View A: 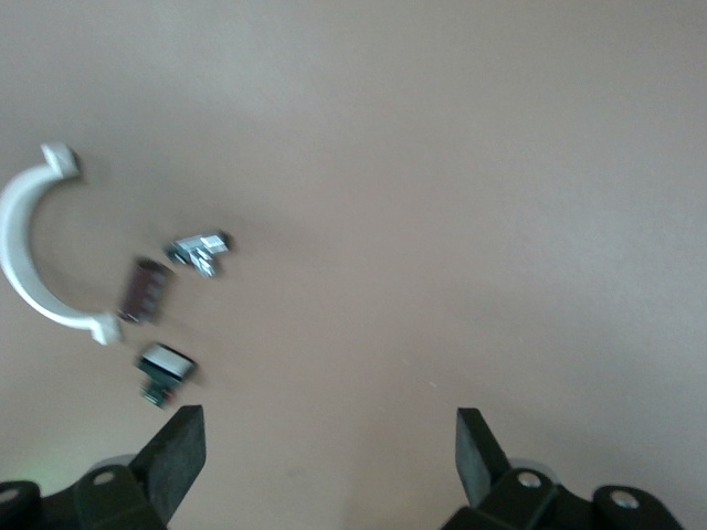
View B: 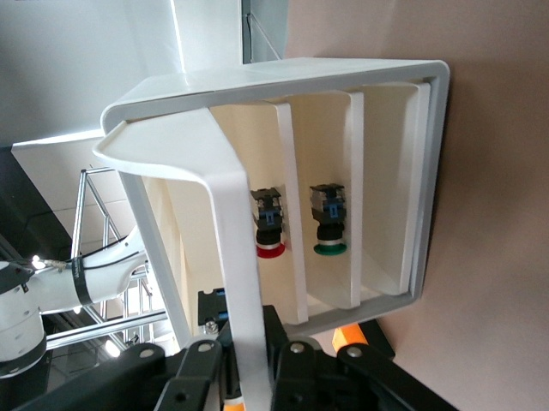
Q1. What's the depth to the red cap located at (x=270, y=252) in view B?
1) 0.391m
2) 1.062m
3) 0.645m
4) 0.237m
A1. 1)

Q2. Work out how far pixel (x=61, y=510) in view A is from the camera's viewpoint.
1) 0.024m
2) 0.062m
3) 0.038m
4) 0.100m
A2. 4)

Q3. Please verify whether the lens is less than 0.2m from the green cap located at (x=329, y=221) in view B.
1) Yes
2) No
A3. 2)

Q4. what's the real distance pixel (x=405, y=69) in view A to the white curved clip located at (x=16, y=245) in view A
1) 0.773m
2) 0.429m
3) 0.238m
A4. 2)

